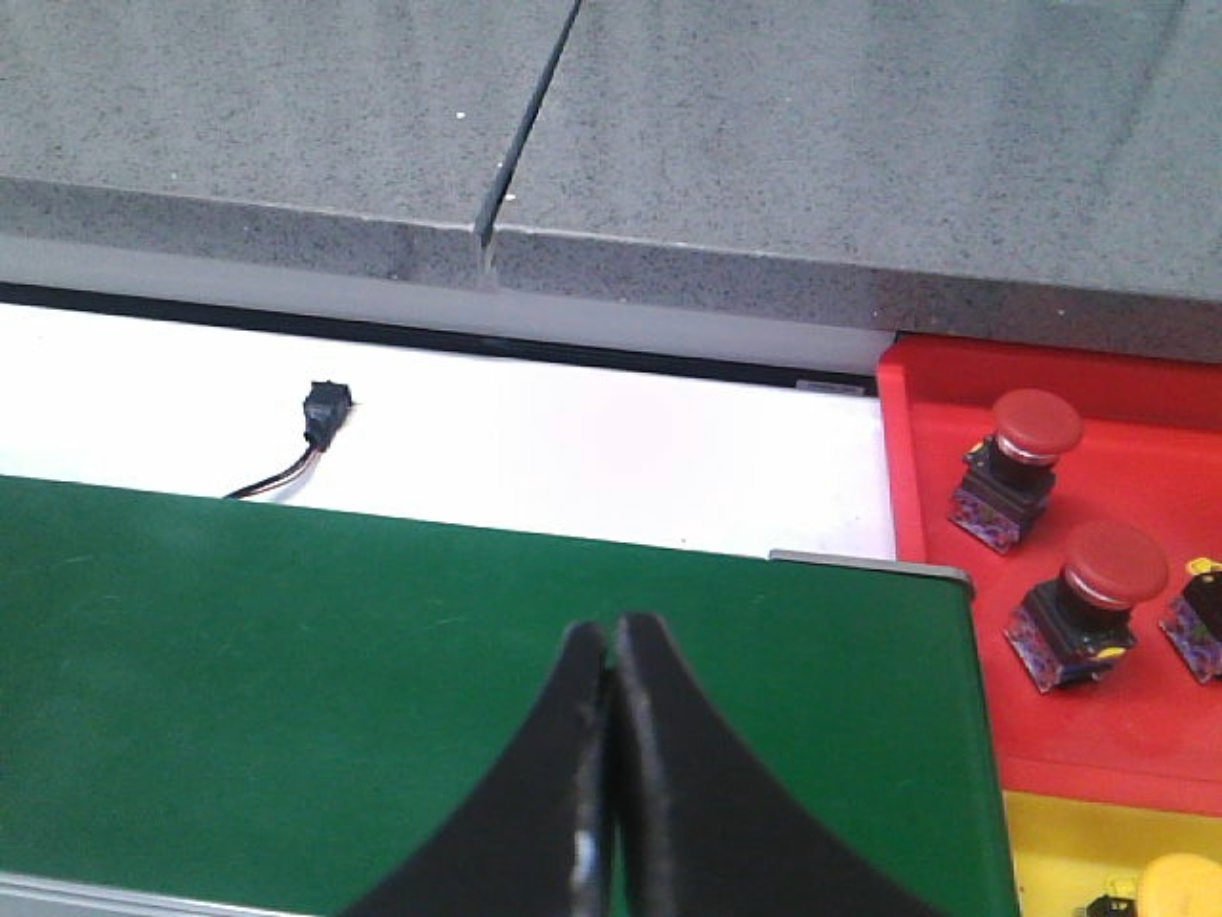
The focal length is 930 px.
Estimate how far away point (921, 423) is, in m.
0.506
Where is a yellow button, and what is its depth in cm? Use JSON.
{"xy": [1180, 883], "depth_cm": 27.6}
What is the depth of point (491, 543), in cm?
36.2
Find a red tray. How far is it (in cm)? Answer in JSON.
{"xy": [1131, 740], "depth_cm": 38.3}
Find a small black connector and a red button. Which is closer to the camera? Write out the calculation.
Small black connector: pixel (329, 402), depth ~ 49.2 cm
Red button: pixel (1117, 564), depth ~ 35.3 cm
Compare the depths: 35.3 < 49.2
Closer to the camera: red button
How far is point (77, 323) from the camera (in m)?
0.548
